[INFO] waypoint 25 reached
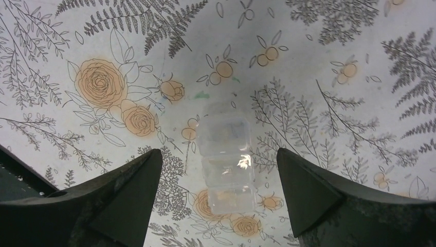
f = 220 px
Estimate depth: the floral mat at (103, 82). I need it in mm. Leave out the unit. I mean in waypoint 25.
175
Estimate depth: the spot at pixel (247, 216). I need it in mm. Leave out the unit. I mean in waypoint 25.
221
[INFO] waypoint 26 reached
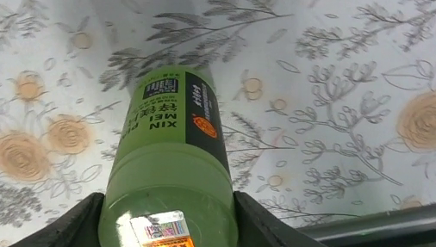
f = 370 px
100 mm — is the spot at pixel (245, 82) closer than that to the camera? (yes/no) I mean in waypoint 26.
No.
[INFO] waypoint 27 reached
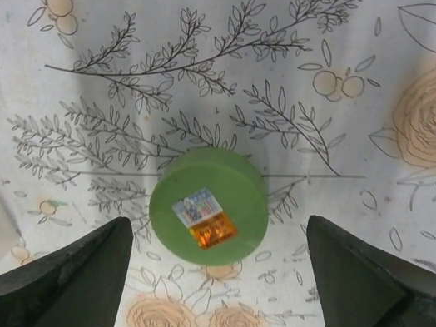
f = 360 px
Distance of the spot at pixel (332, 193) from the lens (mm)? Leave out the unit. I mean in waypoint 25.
77
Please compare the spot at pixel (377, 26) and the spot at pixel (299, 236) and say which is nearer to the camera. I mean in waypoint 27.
spot at pixel (377, 26)
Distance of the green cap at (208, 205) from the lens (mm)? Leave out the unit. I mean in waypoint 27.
144
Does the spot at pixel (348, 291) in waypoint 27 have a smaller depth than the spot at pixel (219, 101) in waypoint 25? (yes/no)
Yes.
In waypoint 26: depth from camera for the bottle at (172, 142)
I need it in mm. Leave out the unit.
135
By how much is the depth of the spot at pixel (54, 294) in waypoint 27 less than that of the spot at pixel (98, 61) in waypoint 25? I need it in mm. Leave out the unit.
88
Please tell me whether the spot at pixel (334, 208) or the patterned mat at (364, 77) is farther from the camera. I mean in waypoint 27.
spot at pixel (334, 208)
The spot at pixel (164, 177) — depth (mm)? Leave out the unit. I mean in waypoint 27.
144
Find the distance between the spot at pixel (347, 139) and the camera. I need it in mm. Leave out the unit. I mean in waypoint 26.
238
